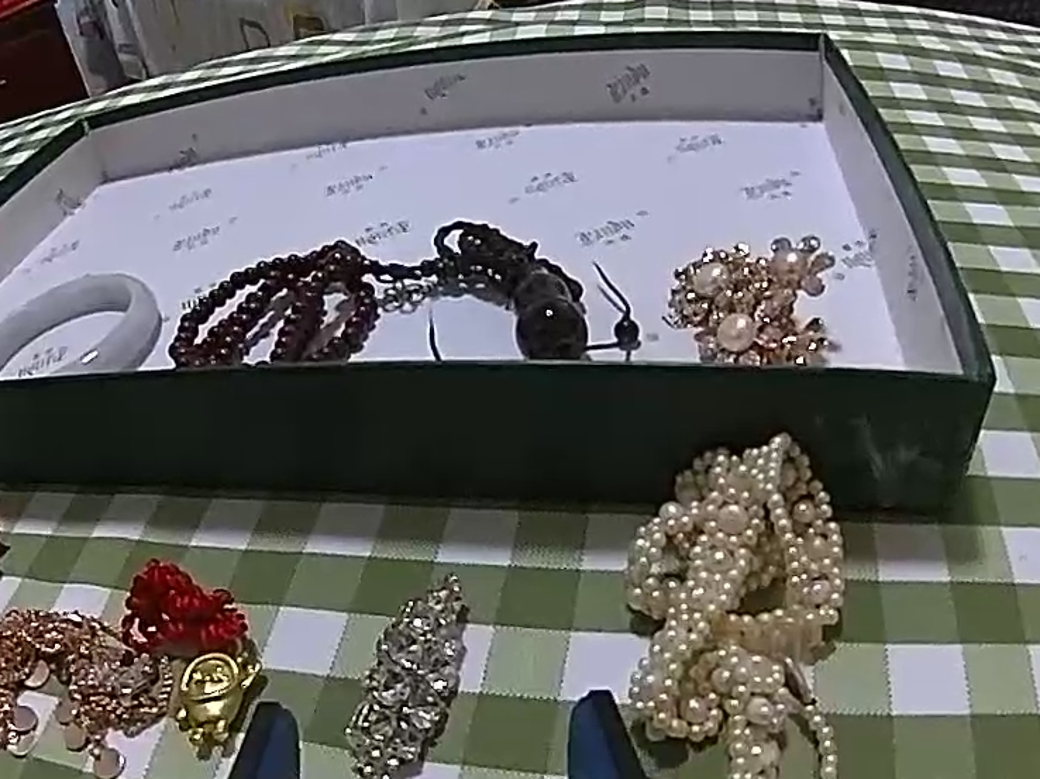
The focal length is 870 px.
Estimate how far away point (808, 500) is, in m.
0.14
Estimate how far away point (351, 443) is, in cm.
17.4
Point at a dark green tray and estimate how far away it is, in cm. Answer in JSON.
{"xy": [396, 441], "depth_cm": 17.1}
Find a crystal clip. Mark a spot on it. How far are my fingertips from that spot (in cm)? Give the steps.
Where the fingertips would meet: pixel (435, 752), depth ≈ 12.9 cm
Crystal clip: pixel (403, 696), depth ≈ 14.4 cm
Forward = object depth - fingertip depth = 14.4 - 12.9 = 1.5 cm
Right of the fingertips ≈ -0.5 cm
Down from the fingertips ≈ -0.6 cm
Straight-line distance = √(forward² + right² + down²) = √(1.5² + (-0.5)² + (-0.6)²) = 1.7 cm
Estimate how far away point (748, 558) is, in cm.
13.6
